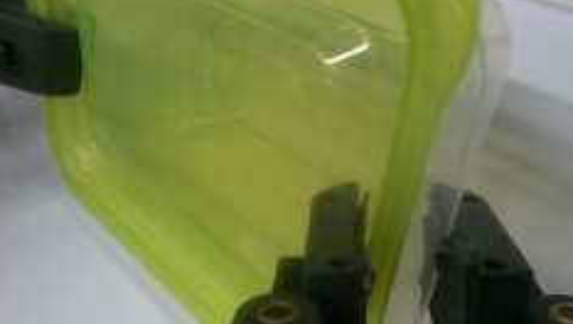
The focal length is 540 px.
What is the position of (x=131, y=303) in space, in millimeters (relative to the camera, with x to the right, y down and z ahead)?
(-54, 50, 192)

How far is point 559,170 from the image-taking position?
0.518 ft

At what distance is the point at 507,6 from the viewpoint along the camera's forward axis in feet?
0.643

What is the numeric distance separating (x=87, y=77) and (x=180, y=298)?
0.082 meters

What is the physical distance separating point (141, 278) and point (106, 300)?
0.015 m

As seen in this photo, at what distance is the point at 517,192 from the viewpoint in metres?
0.159

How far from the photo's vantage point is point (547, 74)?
6.93 inches

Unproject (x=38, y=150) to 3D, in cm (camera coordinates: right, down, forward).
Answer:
(-11.0, -0.4, 25.2)

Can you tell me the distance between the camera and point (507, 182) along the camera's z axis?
6.39 inches

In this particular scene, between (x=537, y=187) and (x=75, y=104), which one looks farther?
(x=75, y=104)

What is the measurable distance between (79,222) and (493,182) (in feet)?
0.520

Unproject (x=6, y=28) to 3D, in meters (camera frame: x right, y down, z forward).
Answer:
(-0.087, -0.041, 0.180)

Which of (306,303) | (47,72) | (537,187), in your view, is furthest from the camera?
(47,72)

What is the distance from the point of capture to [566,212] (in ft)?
0.495

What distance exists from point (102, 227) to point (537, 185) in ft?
0.518

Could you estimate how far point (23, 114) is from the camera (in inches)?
10.57

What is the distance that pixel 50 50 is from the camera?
7.16 inches

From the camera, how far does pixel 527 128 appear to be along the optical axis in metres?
0.169

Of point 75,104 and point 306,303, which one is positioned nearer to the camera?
point 306,303

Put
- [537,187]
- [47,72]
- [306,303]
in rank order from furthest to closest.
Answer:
[47,72] → [537,187] → [306,303]

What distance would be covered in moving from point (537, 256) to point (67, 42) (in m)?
0.158
